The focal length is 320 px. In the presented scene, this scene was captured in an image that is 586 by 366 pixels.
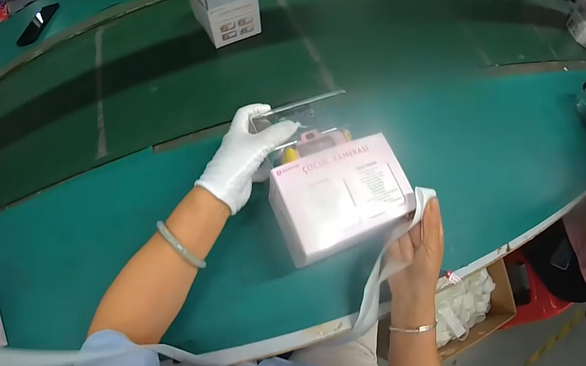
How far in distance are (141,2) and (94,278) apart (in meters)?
0.657

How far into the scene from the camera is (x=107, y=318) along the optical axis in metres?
0.268

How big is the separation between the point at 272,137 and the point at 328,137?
0.283 feet

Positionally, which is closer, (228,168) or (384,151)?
(228,168)

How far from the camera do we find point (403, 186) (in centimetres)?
34.6

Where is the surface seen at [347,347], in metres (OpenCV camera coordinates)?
(0.118, 0.312, 0.549)

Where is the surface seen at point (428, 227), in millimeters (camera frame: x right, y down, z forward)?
(153, 46, 330)

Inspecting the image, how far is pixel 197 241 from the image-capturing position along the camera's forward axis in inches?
12.10

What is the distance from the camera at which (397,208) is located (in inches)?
13.23

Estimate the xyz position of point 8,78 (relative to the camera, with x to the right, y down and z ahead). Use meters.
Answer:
(-0.666, -0.280, 0.502)

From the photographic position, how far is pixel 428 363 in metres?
0.306

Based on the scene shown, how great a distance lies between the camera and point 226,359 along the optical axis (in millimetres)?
347

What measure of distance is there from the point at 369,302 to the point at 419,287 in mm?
65

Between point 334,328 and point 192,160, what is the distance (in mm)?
312

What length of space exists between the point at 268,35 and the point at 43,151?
1.613 feet

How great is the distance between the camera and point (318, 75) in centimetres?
54.3

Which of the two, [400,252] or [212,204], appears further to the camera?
[400,252]

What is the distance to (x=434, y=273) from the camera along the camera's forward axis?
32.9 cm

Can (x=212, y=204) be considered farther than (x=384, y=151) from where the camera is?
No

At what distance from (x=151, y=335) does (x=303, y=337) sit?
0.186 meters

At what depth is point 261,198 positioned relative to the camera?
425mm
